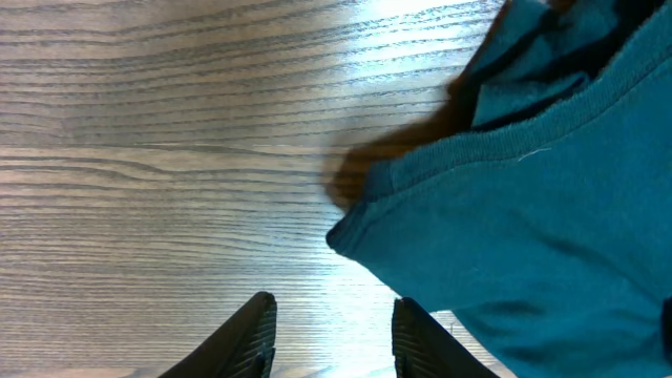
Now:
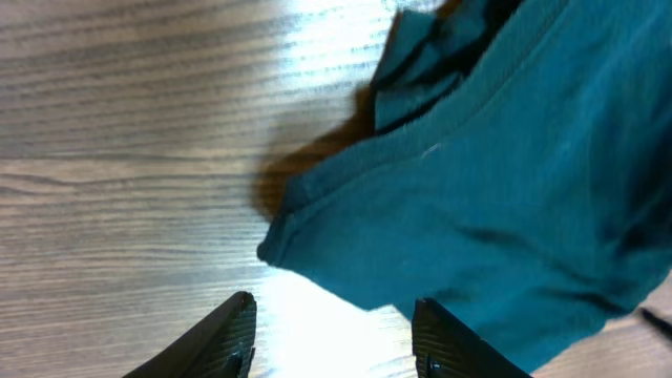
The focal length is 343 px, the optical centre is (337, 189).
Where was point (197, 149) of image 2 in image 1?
[284, 145]
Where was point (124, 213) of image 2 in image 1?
[211, 203]
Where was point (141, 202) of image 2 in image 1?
[227, 193]
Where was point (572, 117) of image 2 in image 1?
out of view
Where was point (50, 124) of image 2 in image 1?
[157, 116]
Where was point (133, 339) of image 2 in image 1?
[206, 322]
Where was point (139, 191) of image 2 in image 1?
[226, 183]
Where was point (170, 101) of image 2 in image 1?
[263, 98]
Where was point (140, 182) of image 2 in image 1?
[228, 174]
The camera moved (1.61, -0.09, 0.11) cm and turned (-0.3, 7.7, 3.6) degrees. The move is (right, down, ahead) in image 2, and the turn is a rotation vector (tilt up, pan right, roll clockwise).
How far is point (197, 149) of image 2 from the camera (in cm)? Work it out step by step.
In image 1: (284, 145)
Lens distortion: small
Without the rotation = (284, 145) rotated by (0.3, -7.7, -3.6) degrees = (233, 147)
Parallax in x = 233 - 197 = 36 px
Pixels from centre = 233 - 337 = -104 px
Depth = (focal length * move right - pixels from centre * move ahead) / parallax = (343 * 1.61 - (-104) * 0.11) / 36 = (552.23 - (-11.44)) / 36 = 563.67 / 36 = 15.7 cm
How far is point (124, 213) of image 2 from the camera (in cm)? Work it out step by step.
In image 1: (211, 203)
Lens distortion: small
Without the rotation = (211, 203) rotated by (0.3, -7.7, -3.6) degrees = (157, 212)
Parallax in x = 157 - 124 = 33 px
Pixels from centre = 157 - 337 = -180 px
Depth = (focal length * move right - pixels from centre * move ahead) / parallax = (343 * 1.61 - (-180) * 0.11) / 33 = (552.23 - (-19.8)) / 33 = 572.03 / 33 = 17.3 cm
